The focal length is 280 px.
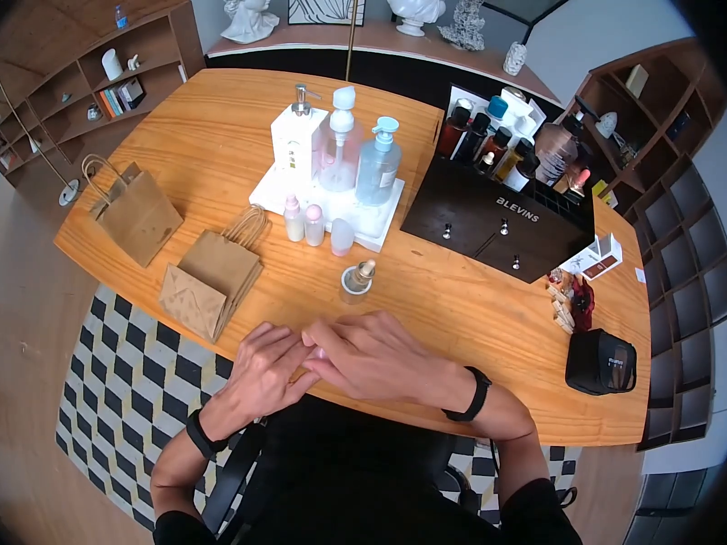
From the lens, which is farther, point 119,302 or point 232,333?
point 119,302

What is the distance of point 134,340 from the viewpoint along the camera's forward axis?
972 millimetres

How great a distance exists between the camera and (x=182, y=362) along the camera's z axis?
986mm

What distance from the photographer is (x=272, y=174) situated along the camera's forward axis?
47.7cm

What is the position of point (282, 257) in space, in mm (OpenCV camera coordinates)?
(-136, -26, 454)

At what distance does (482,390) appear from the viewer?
281 millimetres

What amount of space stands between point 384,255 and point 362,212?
0.085m

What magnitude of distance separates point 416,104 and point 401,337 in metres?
0.732

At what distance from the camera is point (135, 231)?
0.350 m

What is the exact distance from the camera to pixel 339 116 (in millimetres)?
372

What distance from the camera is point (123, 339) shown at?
95.6cm

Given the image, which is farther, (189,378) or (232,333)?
(189,378)

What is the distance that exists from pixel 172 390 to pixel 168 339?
0.788 ft

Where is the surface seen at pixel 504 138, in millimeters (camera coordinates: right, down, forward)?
(203, -188, 325)

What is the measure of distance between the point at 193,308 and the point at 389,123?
0.399 metres

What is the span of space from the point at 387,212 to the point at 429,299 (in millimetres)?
169

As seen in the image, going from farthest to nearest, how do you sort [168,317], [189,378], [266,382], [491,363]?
[189,378]
[491,363]
[168,317]
[266,382]

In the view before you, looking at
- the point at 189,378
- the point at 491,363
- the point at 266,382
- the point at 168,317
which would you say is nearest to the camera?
the point at 266,382

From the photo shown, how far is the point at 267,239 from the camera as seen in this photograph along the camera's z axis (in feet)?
1.508

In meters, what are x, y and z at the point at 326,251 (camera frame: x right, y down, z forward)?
(-0.062, -0.035, 0.471)

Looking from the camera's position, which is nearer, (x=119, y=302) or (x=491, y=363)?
(x=491, y=363)

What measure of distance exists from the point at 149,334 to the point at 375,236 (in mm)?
1204

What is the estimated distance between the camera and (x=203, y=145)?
53.4 centimetres
